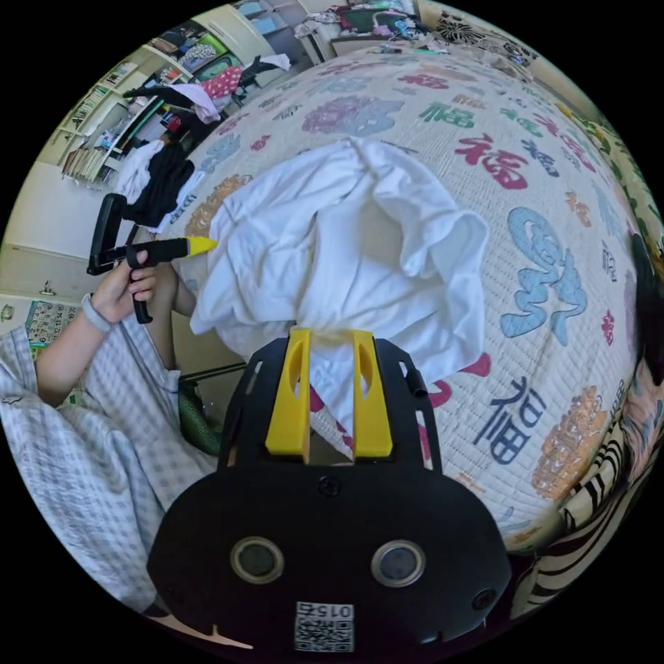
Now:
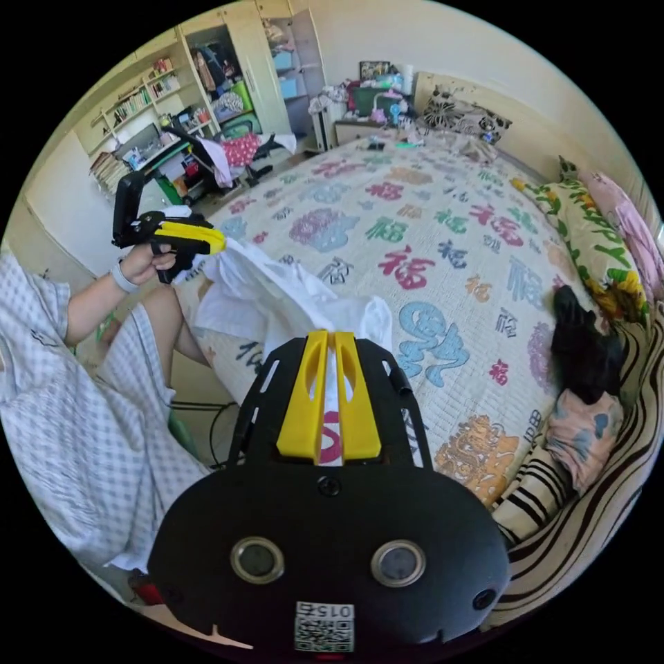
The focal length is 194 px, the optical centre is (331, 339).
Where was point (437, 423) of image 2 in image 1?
[554, 399]
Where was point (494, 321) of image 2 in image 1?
[600, 256]
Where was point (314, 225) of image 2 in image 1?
[337, 112]
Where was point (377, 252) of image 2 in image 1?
[447, 136]
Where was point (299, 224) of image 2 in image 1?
[314, 115]
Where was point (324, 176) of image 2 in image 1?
[334, 74]
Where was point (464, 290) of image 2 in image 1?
[567, 206]
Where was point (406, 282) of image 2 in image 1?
[502, 178]
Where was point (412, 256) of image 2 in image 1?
[497, 147]
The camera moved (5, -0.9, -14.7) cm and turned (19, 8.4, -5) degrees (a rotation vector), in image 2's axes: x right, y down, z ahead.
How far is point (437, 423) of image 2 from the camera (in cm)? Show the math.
Same point in image 1: (554, 399)
Lens distortion: too large to triangulate
Estimated depth: about 26.5 cm
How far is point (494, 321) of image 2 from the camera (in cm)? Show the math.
Same point in image 1: (600, 256)
Lens distortion: too large to triangulate
Estimated depth: about 30.7 cm
